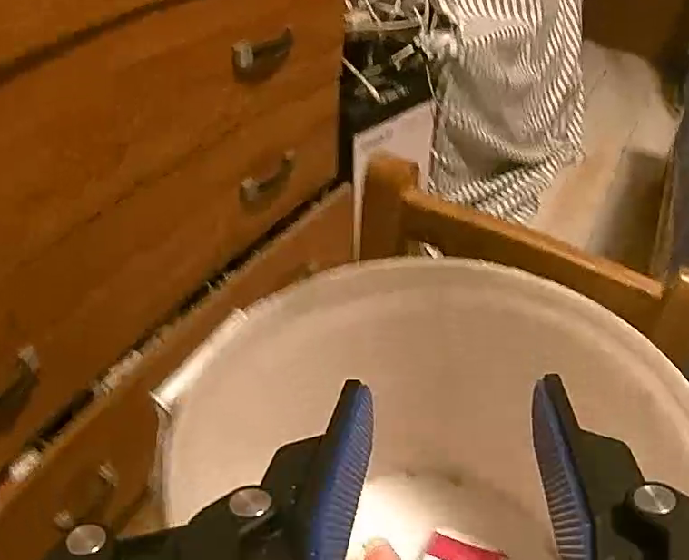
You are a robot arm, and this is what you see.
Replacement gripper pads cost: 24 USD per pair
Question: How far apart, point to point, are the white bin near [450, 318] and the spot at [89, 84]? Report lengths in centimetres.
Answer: 36.5 cm

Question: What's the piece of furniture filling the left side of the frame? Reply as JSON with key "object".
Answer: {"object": "wooden dresser"}

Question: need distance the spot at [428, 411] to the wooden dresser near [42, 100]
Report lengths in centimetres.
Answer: 38.3 cm

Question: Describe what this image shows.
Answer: A two-fingered gripper with ridged blue pads is held over a round white bin with a few items at the bottom, next to a wooden dresser with a partly open drawer and a striped cloth behind.

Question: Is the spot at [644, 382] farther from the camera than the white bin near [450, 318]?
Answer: No

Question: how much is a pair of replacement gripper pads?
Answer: 24 USD

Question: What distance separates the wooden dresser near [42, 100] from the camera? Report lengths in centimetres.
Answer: 39.6 cm

